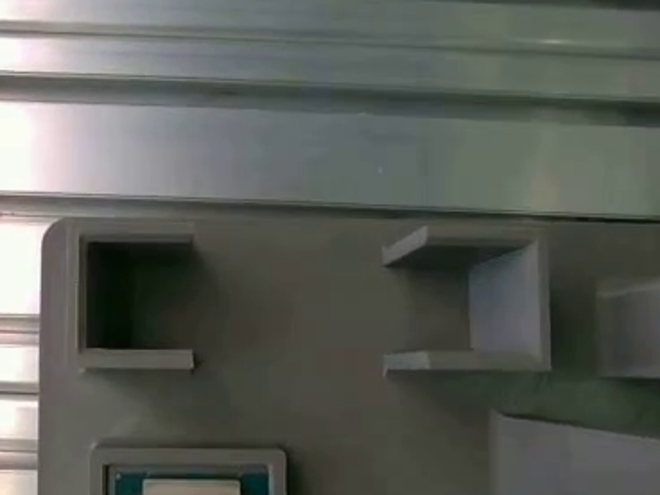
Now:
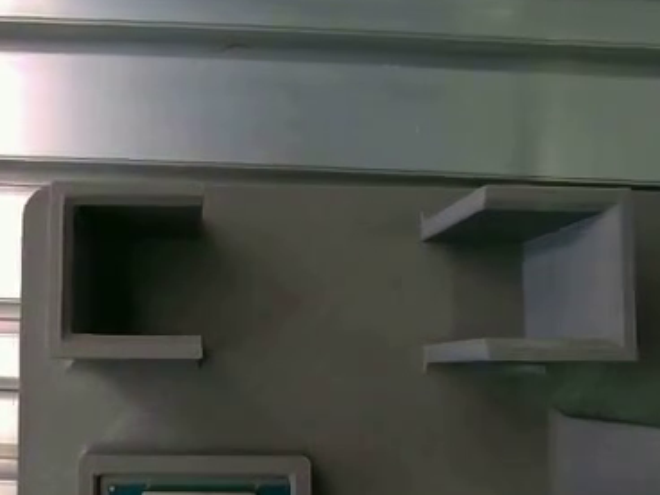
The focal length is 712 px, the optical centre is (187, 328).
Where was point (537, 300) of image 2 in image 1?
[479, 316]
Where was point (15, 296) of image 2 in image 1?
[33, 313]
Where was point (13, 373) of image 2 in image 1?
[33, 379]
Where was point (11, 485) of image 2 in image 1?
[32, 474]
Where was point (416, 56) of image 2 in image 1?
[379, 105]
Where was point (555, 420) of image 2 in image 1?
[494, 419]
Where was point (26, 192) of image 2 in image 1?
[42, 223]
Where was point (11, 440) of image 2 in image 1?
[32, 436]
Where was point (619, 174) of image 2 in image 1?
[553, 207]
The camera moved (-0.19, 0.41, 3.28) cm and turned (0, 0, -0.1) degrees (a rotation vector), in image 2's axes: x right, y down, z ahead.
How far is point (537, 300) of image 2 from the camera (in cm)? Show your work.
In image 1: (479, 316)
Lens distortion: small
Corrected for the turn = (479, 316) rotated by (0, 0, 0.1) degrees = (479, 317)
Disparity in x = 479 - 537 = -58 px
Pixels from centre = 479 - 187 = 292 px
Depth = (focal length * move right - pixels from centre * move ahead) / disparity = (712 * (-0.19) - 292 * 3.28) / (-58) = (-135.28 - 957.76) / (-58) = -1093.04 / (-58) = 18.8 cm
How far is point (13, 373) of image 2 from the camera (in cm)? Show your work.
In image 1: (33, 379)
Lens distortion: small
Corrected for the turn = (33, 379) rotated by (0, 0, 0.1) degrees = (33, 379)
Disparity in x = 33 - 13 = 20 px
Pixels from centre = 33 - 187 = -154 px
Depth = (focal length * move right - pixels from centre * move ahead) / disparity = (712 * (-0.19) - (-154) * 3.28) / 20 = (-135.28 - (-505.12)) / 20 = 369.84 / 20 = 18.5 cm
